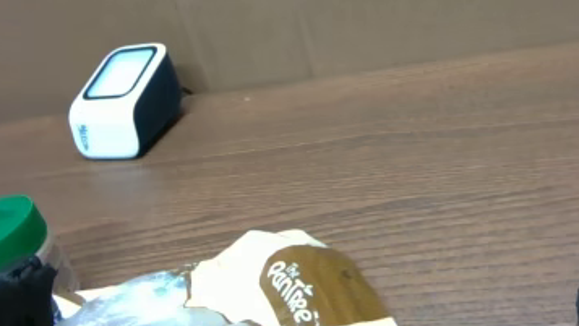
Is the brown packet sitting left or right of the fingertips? Left, as far as I can tell.
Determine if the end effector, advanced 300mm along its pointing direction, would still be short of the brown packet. nope
